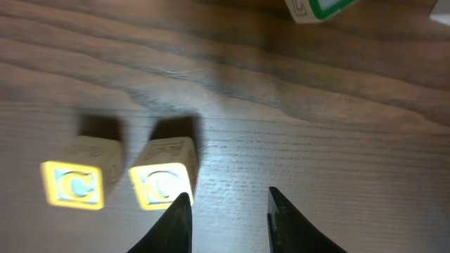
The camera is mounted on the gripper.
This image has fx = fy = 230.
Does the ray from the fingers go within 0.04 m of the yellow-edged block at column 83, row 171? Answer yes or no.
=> no
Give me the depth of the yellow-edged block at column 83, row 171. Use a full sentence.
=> The camera is separated from the yellow-edged block at column 83, row 171 by 0.120 m.
